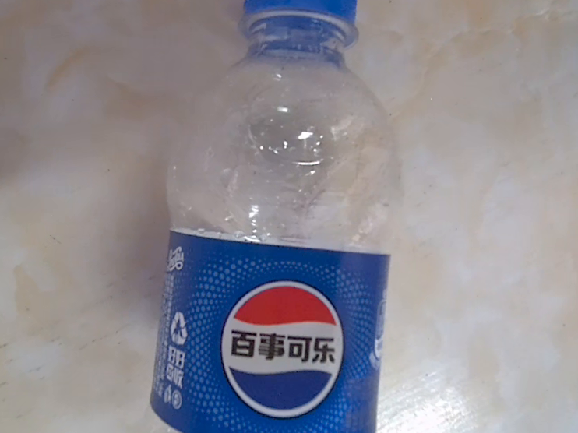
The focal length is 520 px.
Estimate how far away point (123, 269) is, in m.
0.161
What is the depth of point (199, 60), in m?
0.160
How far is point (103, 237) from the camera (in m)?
0.159
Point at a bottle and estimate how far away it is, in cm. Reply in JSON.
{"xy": [289, 340], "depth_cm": 11.4}
